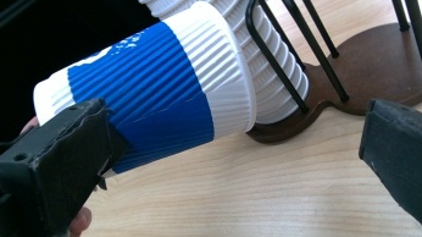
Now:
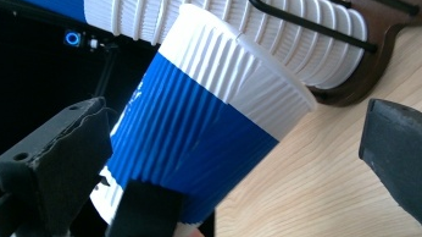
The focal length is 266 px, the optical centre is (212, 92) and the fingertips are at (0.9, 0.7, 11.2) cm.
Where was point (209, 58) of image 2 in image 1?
[210, 53]
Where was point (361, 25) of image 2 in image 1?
[305, 87]
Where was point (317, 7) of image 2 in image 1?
[285, 56]
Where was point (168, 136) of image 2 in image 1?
[146, 92]
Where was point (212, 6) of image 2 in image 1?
[215, 4]
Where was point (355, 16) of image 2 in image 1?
[304, 79]
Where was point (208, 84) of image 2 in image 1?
[199, 71]
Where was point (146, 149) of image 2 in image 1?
[120, 92]
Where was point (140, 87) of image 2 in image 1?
[136, 40]
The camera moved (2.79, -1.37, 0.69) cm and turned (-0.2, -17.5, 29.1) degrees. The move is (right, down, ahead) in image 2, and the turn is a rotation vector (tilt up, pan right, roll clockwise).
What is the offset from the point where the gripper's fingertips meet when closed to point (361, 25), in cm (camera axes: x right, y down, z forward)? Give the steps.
Same point in image 1: (305, 87)
Lens distortion: small
With the camera's turn undone = (305, 87) rotated by (0.2, 17.5, -29.1) degrees = (389, 10)
Parallax in x = 389 - 361 = 28 px
Pixels from centre = 389 - 212 = 177 px
Depth = (focal length * move right - pixels from centre * move ahead) / parallax = (266 * 2.79 - 177 * 0.69) / 28 = (742.14 - 122.13) / 28 = 620.01 / 28 = 22.1 cm
Right of the camera = (x - centre x) * depth / focal length = (361 - 212) * 22.1 / 266 = 12.4 cm
Down from the camera = (y - centre y) * depth / focal length = (25 - 92) * 22.1 / 266 = -5.6 cm
From the fingertips = (right, down, depth) - fingertips = (12.4, -5.6, 22.1) - (0.9, 0.7, 11.2) = (11.5, -6.3, 10.9) cm
Between the fingers? no
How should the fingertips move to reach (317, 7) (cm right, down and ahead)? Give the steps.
Same point in image 1: (285, 56)
Lens distortion: small
With the camera's turn undone = (285, 56) rotated by (0.2, 17.5, -29.1) degrees = (347, -7)
Parallax in x = 347 - 317 = 30 px
Pixels from centre = 347 - 212 = 135 px
Depth = (focal length * move right - pixels from centre * move ahead) / parallax = (266 * 2.79 - 135 * 0.69) / 30 = (742.14 - 93.15) / 30 = 648.99 / 30 = 21.6 cm
Right of the camera = (x - centre x) * depth / focal length = (317 - 212) * 21.6 / 266 = 8.5 cm
Down from the camera = (y - centre y) * depth / focal length = (7 - 92) * 21.6 / 266 = -6.9 cm
From the fingertips = (right, down, depth) - fingertips = (8.5, -6.9, 21.6) - (0.9, 0.7, 11.2) = (7.6, -7.6, 10.4) cm
Between the fingers? no
